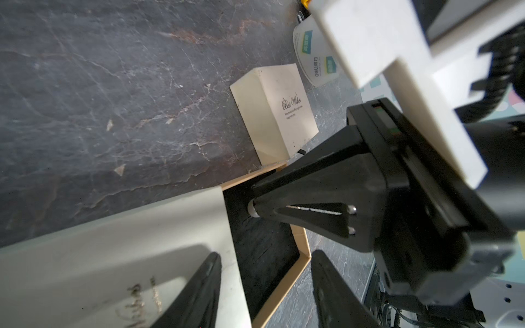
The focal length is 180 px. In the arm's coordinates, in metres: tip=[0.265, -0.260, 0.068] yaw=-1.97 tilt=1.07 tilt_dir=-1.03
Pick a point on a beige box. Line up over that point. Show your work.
Beige box: pixel (268, 92)
Going straight down, the gripper lands at: (239, 258)
Offset right in the picture ≈ 0.023 m
Offset up in the picture ≈ 0.118 m
Picture right, in the arm's axes = (cos(yaw), sin(yaw)) = (cos(-1.97), sin(-1.97)) = (-0.389, -0.921)
Picture up, in the arm's axes = (-sin(yaw), cos(yaw)) = (0.921, -0.389)
Move = offset right · picture right + offset up · picture up = 0.023 · (-0.389, -0.921) + 0.118 · (0.921, -0.389) = (0.100, -0.067) m
Target = tip + move = (0.265, -0.260) + (0.100, -0.067) = (0.365, -0.327) m
Length of the move = √(0.100² + (-0.067)²) = 0.120 m
Already lined up (within 0.02 m)? 0.120 ≥ 0.02, so no
